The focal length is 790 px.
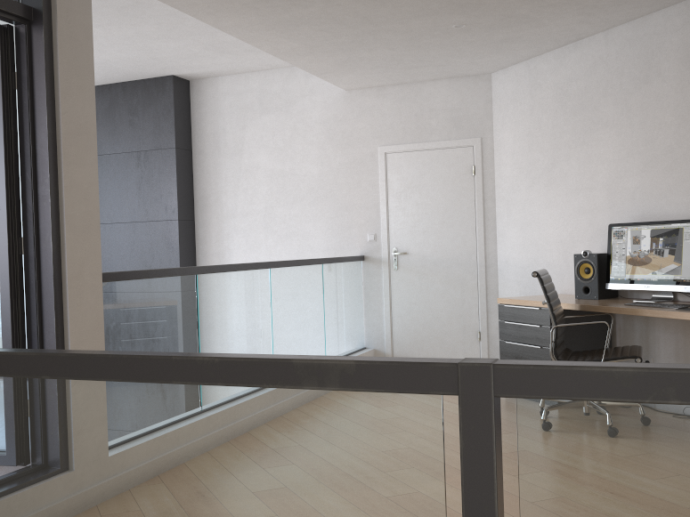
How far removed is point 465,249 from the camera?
727 centimetres

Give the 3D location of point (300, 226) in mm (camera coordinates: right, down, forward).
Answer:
(-445, -319, 7852)

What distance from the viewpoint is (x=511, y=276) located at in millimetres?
6993

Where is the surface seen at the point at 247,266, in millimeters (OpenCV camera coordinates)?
(-670, 55, 5372)

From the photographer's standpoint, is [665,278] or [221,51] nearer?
[665,278]

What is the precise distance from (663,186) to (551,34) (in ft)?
4.61

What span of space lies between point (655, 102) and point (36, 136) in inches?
158

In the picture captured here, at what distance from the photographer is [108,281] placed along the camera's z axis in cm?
396

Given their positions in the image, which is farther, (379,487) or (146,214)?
(146,214)

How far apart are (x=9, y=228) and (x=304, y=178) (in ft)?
14.7

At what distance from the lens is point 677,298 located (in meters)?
5.34

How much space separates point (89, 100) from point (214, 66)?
13.4ft

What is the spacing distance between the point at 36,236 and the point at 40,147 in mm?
406

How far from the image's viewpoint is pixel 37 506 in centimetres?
153

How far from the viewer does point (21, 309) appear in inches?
141

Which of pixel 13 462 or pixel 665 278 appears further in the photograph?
pixel 665 278

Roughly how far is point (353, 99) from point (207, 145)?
166cm

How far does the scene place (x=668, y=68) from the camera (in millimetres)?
5338

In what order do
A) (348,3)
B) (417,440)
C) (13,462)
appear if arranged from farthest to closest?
(348,3) > (13,462) > (417,440)

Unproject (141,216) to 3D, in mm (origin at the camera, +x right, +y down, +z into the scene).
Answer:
(-2125, -436, 8146)

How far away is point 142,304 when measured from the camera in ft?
14.0

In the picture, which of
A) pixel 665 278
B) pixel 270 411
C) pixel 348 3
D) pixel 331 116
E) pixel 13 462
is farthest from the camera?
pixel 331 116

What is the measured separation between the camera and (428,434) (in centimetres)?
125
